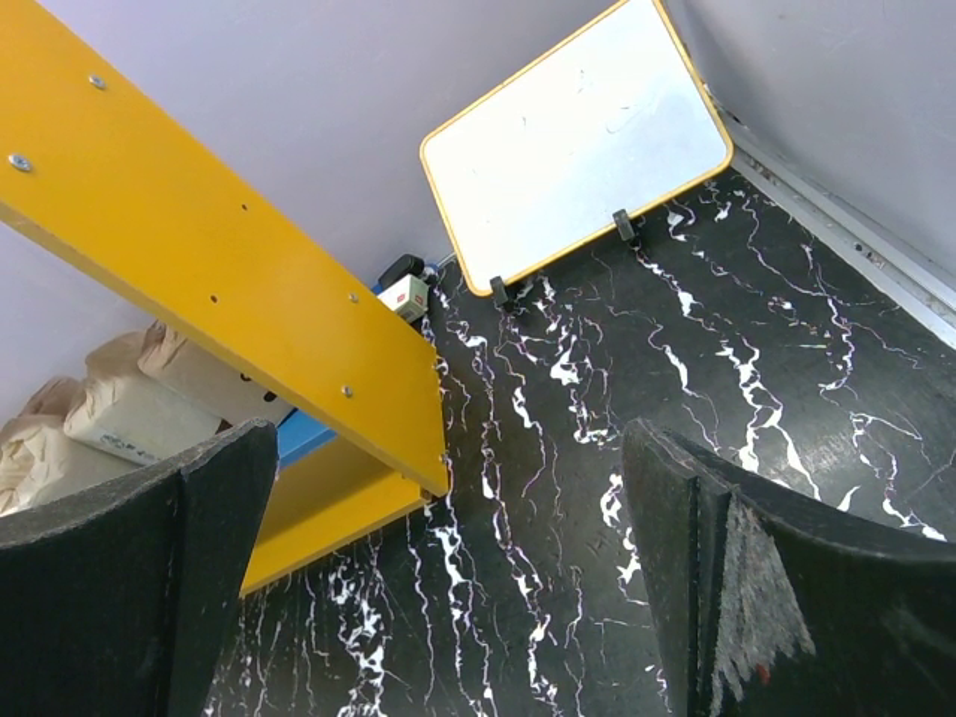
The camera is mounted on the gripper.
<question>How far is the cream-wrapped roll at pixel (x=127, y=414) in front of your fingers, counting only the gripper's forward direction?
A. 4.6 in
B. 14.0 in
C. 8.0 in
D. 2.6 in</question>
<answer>C</answer>
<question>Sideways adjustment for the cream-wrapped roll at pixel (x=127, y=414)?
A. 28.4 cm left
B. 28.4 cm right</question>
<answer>A</answer>
